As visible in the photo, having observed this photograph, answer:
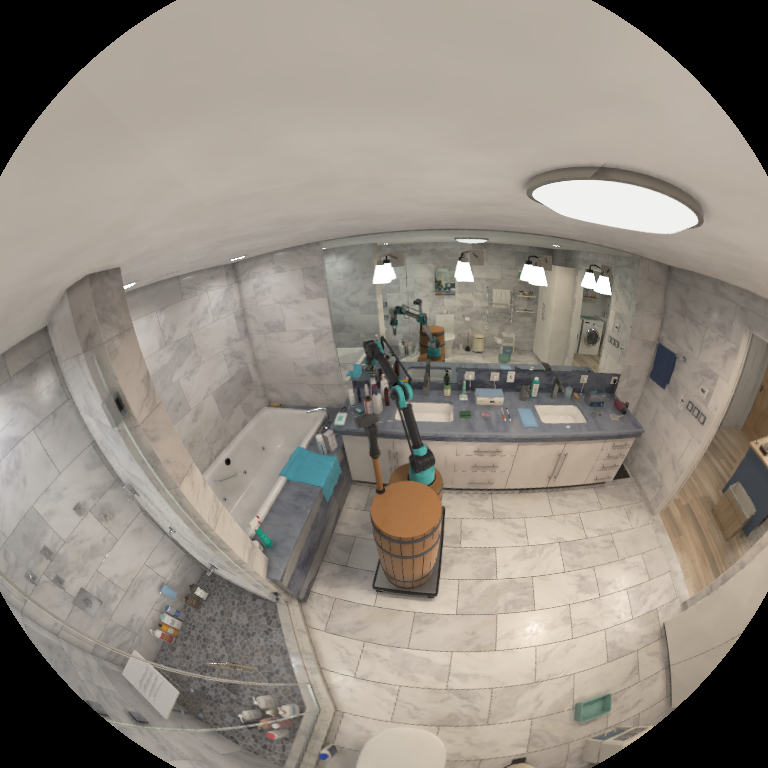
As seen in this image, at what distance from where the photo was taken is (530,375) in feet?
7.299

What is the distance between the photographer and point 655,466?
160.1 centimetres

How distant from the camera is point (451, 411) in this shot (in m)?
2.285

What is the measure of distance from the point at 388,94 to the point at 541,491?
2.950m

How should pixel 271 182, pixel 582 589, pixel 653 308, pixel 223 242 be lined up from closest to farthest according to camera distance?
pixel 271 182
pixel 223 242
pixel 582 589
pixel 653 308

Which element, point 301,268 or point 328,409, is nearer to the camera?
point 301,268

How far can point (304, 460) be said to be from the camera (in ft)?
7.096

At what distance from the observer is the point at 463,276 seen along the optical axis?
1.800m

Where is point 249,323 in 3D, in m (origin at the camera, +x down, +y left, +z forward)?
(-0.666, 1.480, 2.586)

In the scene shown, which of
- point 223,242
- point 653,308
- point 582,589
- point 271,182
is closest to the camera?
point 271,182

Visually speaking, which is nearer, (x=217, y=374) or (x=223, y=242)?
(x=223, y=242)

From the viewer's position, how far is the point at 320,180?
43.2 centimetres

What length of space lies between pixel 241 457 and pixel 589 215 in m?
3.049

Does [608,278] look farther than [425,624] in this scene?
Yes

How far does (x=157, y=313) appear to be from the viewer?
1.472 m

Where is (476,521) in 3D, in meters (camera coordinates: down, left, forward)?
(1.246, -0.838, 2.061)

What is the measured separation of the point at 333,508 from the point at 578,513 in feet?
7.753

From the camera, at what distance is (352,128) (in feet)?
0.734

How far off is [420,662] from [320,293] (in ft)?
10.114

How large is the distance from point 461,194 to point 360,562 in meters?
2.410

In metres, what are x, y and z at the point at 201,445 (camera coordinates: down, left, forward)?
(0.569, 1.689, 1.985)

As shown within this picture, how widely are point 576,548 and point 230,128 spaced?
9.479ft

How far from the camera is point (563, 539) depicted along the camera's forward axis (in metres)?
1.670
